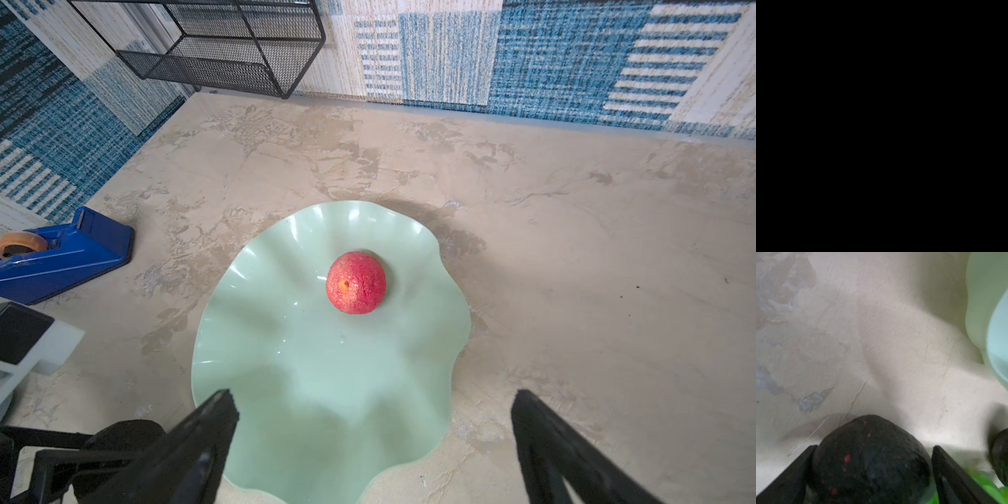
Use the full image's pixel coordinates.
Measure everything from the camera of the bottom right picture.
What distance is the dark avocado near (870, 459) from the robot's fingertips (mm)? 24
